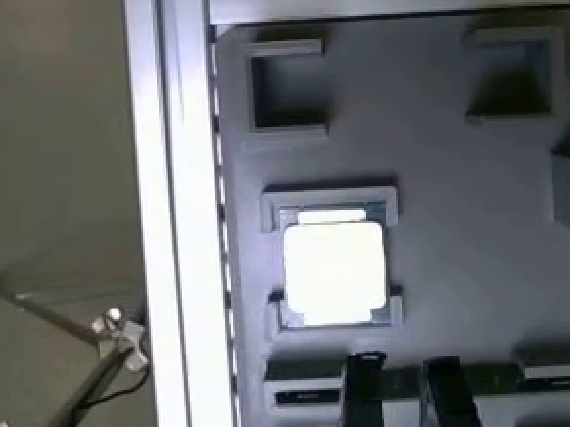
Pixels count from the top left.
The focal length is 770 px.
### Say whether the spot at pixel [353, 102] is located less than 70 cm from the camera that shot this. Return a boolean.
true

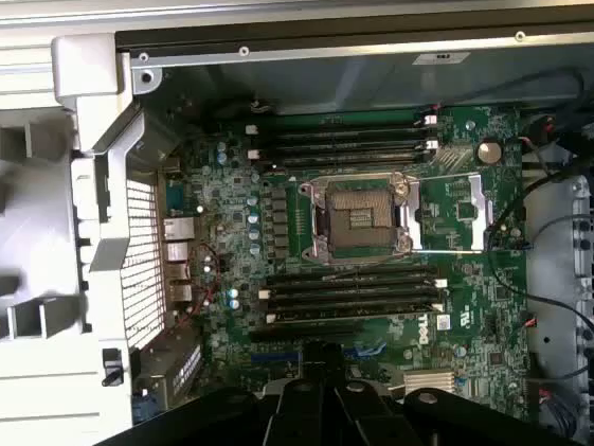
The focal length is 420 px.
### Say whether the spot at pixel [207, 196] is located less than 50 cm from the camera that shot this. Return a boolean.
true

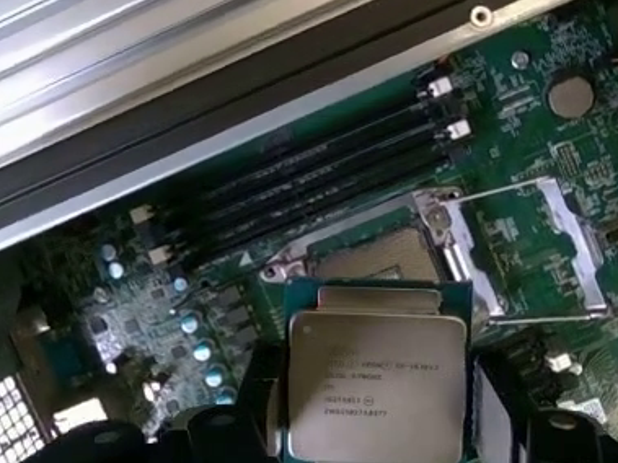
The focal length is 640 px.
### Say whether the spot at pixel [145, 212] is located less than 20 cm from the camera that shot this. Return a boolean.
false

